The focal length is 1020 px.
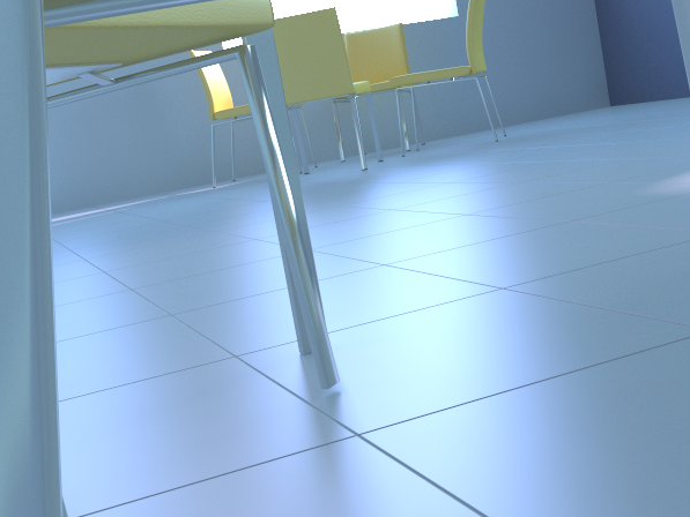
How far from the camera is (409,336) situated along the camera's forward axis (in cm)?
113

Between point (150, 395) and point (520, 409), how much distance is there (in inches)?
16.8

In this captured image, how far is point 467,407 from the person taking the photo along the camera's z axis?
32.9 inches

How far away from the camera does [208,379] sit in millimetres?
1095

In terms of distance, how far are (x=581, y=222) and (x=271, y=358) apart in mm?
793

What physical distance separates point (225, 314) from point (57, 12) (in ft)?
3.58

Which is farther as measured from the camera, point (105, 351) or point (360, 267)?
point (360, 267)

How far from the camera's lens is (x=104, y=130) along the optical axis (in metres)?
5.46

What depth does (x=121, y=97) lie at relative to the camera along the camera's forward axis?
5476 millimetres

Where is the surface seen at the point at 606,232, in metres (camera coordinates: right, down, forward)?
(0.41, -0.04, 1.59)

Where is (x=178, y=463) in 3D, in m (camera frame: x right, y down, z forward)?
(-0.13, 0.16, 0.83)

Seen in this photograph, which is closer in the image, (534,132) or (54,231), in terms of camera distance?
(54,231)

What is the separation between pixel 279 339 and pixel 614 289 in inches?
15.6

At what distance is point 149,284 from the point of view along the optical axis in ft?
6.34

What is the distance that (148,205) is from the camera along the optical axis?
4556 mm

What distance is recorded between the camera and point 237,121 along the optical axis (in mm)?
5363

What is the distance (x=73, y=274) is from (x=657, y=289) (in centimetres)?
154

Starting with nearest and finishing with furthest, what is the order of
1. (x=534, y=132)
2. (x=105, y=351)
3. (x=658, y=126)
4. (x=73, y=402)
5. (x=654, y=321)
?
(x=654, y=321) < (x=73, y=402) < (x=105, y=351) < (x=658, y=126) < (x=534, y=132)

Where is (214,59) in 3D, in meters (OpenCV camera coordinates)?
(-0.12, -0.18, 0.93)

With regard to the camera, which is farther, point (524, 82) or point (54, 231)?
point (524, 82)

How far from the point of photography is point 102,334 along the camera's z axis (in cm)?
149

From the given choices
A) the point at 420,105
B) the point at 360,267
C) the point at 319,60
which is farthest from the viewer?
the point at 420,105

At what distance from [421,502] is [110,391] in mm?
548
